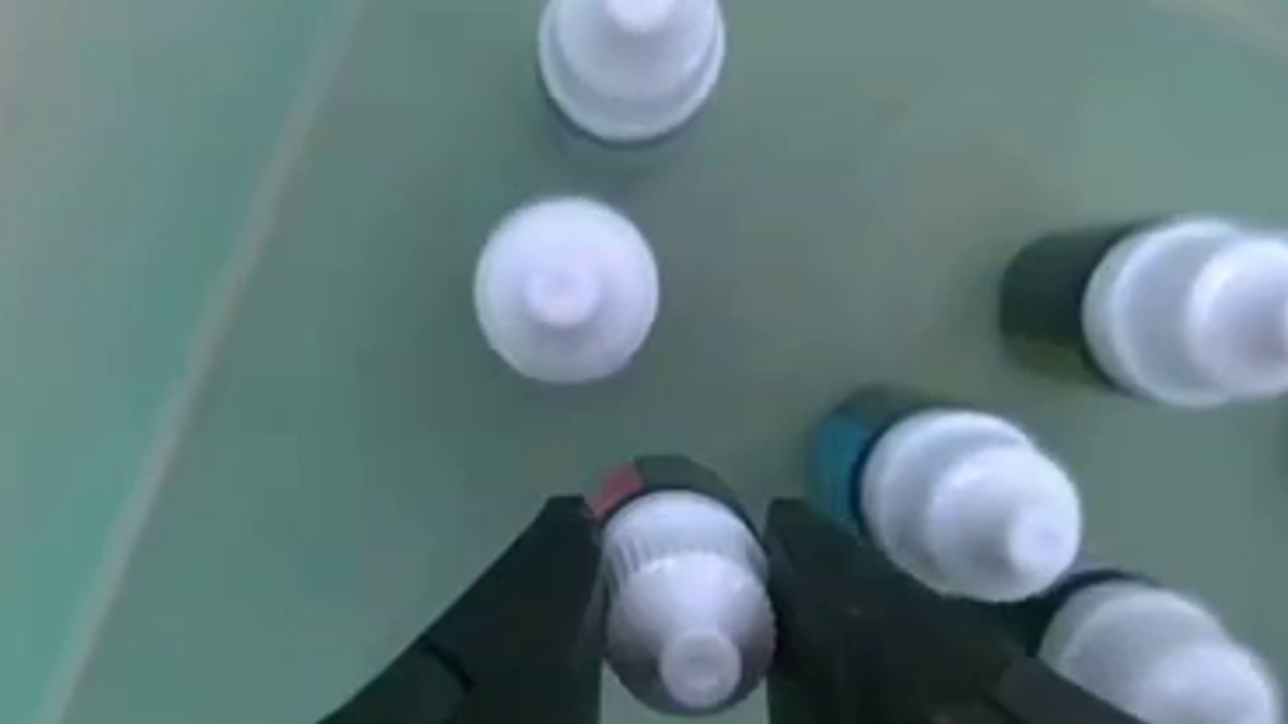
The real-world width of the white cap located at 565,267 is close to 18 millimetres.
